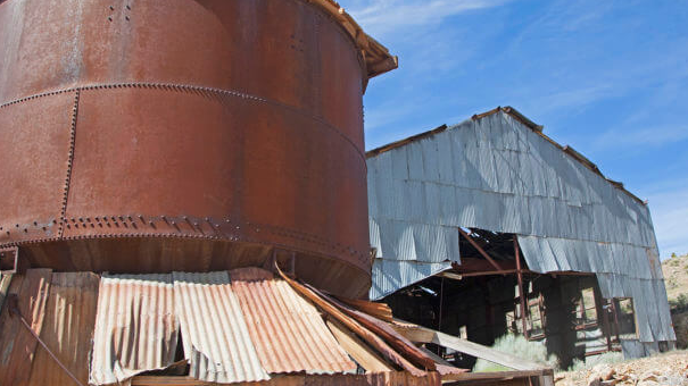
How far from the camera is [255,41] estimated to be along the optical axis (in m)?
9.21

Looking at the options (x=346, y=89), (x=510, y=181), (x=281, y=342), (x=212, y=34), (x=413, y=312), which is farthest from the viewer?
(x=413, y=312)

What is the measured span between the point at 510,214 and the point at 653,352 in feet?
26.0

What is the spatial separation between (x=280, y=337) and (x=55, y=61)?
4.61 m

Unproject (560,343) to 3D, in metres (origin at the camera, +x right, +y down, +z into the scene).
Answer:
(8.33, 5.81, 25.66)

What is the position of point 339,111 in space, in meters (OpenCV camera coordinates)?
(-0.07, -1.25, 10.19)

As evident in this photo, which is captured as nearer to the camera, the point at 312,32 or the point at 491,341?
the point at 312,32

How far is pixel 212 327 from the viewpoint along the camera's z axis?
7.46 metres

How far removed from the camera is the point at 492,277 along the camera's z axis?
27.8 m

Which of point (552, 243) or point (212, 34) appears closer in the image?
point (212, 34)

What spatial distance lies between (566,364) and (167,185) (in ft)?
68.4

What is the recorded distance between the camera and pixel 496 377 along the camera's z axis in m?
10.2

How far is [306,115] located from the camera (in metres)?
9.43

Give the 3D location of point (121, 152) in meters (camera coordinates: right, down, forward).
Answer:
(-2.71, -0.49, 8.11)

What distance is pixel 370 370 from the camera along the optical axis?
744 centimetres

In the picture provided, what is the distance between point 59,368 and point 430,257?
15.3 metres

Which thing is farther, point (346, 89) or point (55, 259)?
point (346, 89)

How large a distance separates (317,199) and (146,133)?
8.02 feet

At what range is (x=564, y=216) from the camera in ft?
81.4

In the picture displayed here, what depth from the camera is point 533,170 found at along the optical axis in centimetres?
2481

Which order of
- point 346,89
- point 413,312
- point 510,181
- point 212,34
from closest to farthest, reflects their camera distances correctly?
point 212,34
point 346,89
point 510,181
point 413,312

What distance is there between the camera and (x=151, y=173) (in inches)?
317

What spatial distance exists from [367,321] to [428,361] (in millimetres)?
982
